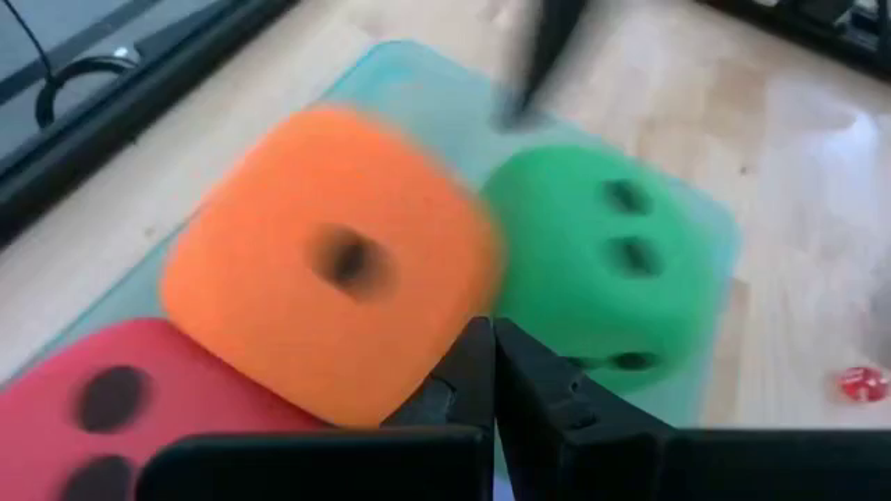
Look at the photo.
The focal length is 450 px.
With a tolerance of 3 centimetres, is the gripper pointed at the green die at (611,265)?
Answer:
no
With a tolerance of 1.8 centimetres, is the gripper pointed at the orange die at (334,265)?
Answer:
no
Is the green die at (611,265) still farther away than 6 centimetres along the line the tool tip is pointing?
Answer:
no
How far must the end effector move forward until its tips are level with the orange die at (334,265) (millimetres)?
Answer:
Estimated 24 millimetres.
